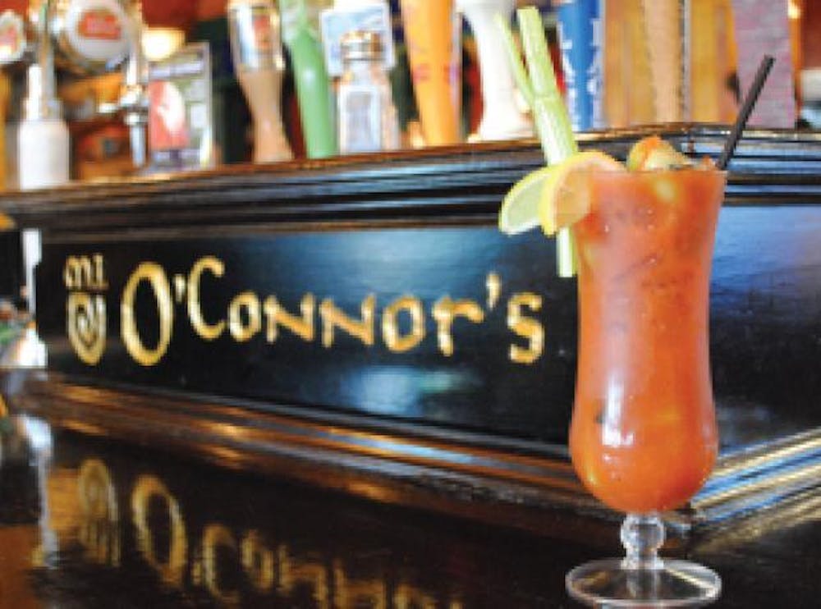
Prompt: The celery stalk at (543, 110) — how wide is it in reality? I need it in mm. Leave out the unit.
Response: 16

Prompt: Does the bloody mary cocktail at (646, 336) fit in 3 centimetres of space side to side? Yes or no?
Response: no

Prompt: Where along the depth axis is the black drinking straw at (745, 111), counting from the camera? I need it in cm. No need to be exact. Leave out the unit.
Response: 86

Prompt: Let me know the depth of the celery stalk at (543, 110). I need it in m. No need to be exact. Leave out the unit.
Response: 0.88

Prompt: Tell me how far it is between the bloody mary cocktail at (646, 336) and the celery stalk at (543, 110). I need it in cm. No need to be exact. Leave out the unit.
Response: 12

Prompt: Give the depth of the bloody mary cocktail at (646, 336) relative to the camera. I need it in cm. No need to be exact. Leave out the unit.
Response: 88

